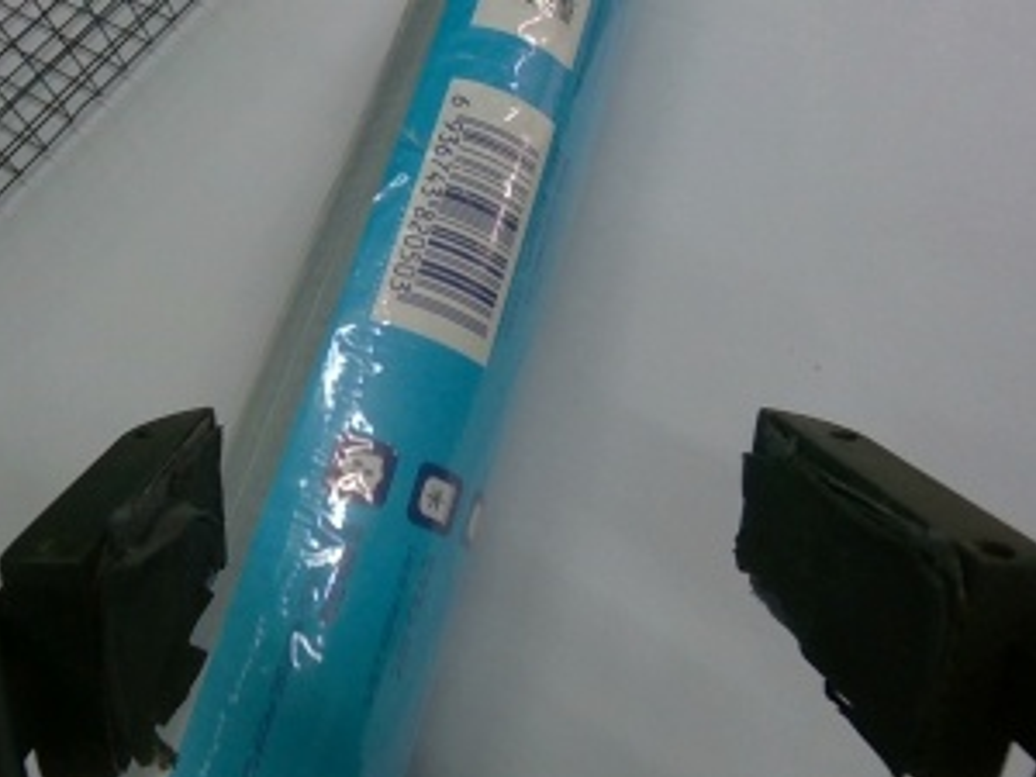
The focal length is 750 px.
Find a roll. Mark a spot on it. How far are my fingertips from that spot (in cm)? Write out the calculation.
Where the fingertips would meet: pixel (479, 457), depth ≈ 11.2 cm
Roll: pixel (416, 347), depth ≈ 14.3 cm
Forward = object depth - fingertip depth = 14.3 - 11.2 = 3.1 cm
Right of the fingertips ≈ -1.0 cm
Down from the fingertips ≈ -1.9 cm
Total distance = √(forward² + right² + down²) = √(3.1² + (-1.0)² + (-1.9)²) = 3.8 cm
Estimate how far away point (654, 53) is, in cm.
22.7
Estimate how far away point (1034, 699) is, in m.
0.065
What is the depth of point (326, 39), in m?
0.251
